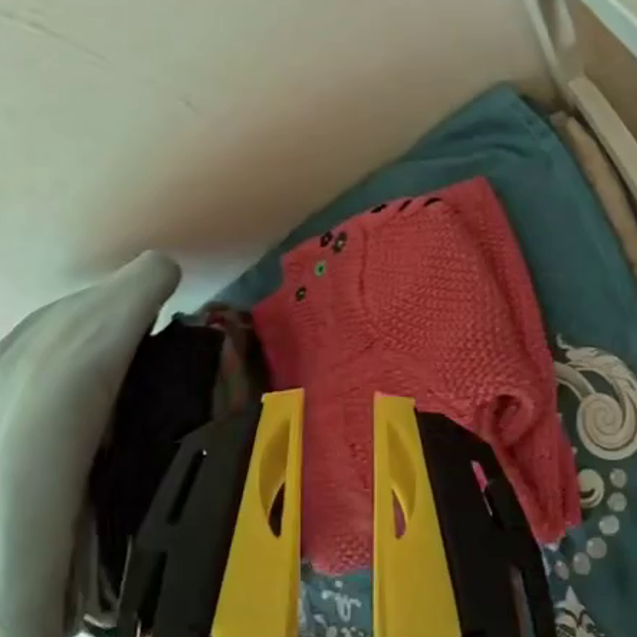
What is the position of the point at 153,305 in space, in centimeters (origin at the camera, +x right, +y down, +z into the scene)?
(-13.1, -1.4, 30.8)

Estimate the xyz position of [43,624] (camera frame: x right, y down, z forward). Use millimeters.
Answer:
(-184, 183, 173)

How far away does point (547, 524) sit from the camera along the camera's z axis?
0.674ft

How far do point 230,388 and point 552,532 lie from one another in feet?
0.91

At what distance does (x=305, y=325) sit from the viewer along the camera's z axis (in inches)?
14.35

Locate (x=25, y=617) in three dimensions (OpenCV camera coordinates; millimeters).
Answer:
(-195, 176, 169)

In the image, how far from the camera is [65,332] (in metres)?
0.28

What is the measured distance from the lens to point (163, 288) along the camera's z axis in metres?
0.32

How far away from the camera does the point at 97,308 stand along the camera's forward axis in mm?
292

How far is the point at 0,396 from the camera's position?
297mm

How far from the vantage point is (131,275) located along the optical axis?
31.2 cm

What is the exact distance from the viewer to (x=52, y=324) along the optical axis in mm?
300

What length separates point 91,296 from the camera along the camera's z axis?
0.30m
